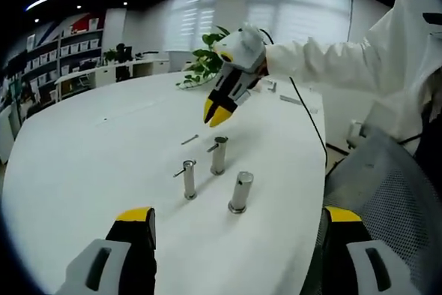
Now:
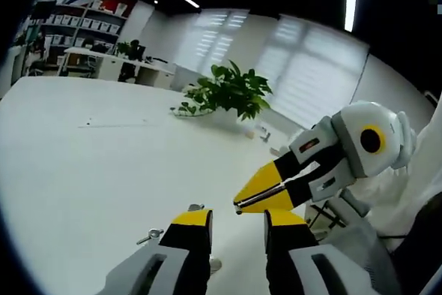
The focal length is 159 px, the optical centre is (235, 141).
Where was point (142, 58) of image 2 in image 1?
[132, 57]
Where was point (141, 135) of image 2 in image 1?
[157, 111]
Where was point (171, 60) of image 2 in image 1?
[161, 49]
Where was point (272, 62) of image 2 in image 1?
[259, 20]
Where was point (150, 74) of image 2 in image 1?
[145, 69]
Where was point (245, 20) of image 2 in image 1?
out of view
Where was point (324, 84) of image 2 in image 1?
[317, 28]
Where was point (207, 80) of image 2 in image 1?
[202, 50]
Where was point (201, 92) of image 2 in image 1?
[200, 62]
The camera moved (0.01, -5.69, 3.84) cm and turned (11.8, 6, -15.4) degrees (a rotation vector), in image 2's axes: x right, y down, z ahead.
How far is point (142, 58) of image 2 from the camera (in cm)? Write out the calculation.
Match in image 1: (132, 57)
Lens distortion: too large to triangulate
Estimated depth ~ 290.1 cm
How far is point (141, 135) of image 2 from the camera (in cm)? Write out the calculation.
Match in image 1: (157, 111)
Lens distortion: too large to triangulate
Estimated depth ~ 41.1 cm
